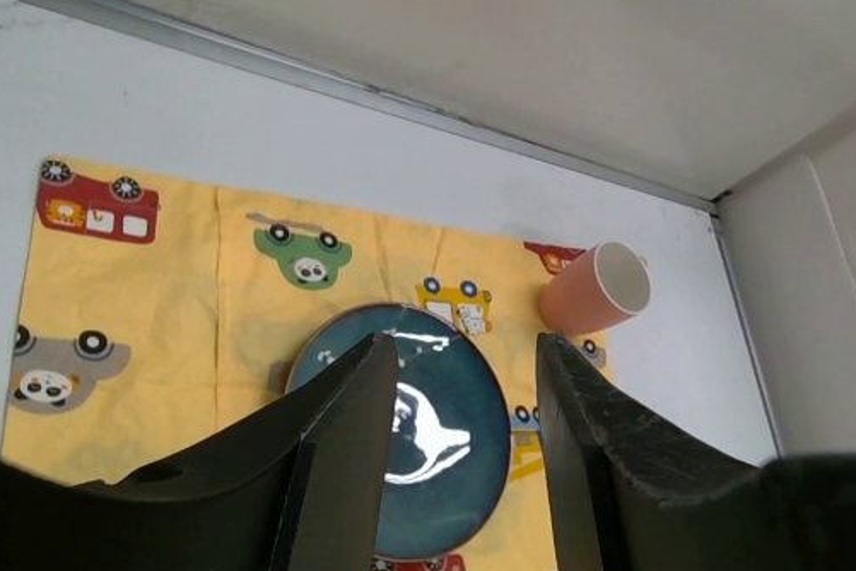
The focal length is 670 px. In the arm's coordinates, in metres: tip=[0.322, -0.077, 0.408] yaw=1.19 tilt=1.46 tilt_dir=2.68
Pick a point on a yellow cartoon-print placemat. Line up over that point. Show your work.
Yellow cartoon-print placemat: at (173, 303)
Where the gripper would land: (136, 559)
Offset right in the picture ≈ -0.018 m (as if seen from straight overhead; perspective puts the point's pixel right of the landing spot)
Offset up in the picture ≈ 0.180 m
Picture right, in the arm's axes = (cos(yaw), sin(yaw)) = (cos(1.19), sin(1.19)) = (0.372, 0.928)
Picture up, in the arm's axes = (-sin(yaw), cos(yaw)) = (-0.928, 0.372)
Move = offset right × picture right + offset up × picture up = -0.018 × (0.372, 0.928) + 0.180 × (-0.928, 0.372) = (-0.174, 0.050) m
New position = tip + move = (0.322, -0.077) + (-0.174, 0.050) = (0.148, -0.027) m
Length of the move = √((-0.174)² + 0.050²) = 0.181 m
Lined up already (within 0.02 m)? 0.181 ≥ 0.02, so no
